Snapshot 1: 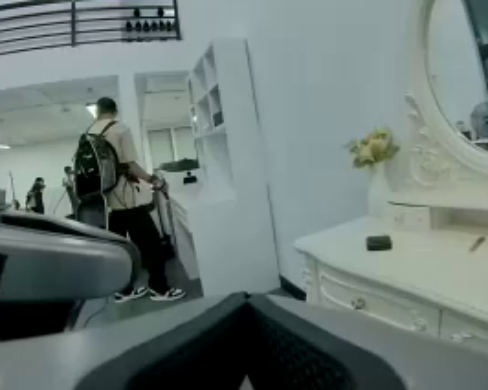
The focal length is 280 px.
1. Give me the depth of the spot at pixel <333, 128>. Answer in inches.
47.8
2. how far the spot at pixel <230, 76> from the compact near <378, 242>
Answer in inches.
60.9
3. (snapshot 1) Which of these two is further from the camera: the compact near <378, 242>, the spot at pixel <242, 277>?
spot at pixel <242, 277>
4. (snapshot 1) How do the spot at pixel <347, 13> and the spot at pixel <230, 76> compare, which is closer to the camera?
spot at pixel <347, 13>
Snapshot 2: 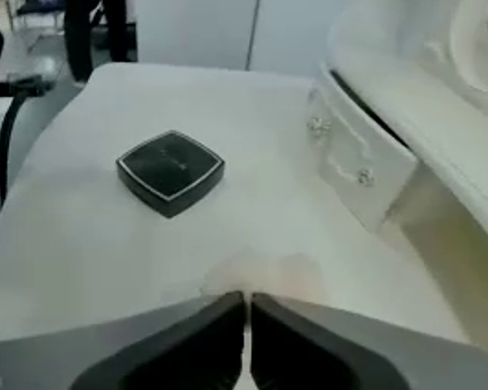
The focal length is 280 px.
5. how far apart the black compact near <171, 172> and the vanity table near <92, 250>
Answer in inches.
3.1
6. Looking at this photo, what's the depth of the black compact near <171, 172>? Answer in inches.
8.0
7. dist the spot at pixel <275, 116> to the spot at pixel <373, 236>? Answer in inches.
7.1
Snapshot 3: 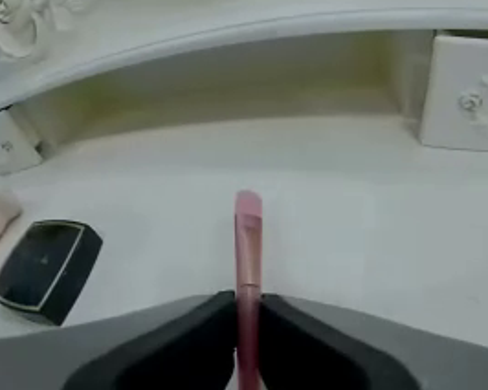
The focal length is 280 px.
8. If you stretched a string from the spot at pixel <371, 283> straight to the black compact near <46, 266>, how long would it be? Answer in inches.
7.1
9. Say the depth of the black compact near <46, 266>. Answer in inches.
5.8
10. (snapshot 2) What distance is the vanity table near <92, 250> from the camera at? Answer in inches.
6.7
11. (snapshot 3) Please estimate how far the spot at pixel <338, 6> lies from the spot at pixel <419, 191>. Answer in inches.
4.8
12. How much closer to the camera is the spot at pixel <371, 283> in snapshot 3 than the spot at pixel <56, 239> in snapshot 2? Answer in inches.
1.9
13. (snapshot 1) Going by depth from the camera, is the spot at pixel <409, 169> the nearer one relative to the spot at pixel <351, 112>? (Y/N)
Y
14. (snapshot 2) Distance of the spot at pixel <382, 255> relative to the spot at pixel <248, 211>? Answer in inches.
4.3
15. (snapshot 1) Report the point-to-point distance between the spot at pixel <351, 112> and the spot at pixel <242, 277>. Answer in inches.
55.2
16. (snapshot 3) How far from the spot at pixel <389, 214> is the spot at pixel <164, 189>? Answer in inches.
6.0
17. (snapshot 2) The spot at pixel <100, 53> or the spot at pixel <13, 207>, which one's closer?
spot at pixel <13, 207>
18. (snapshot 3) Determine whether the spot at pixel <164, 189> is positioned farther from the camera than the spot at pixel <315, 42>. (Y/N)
N
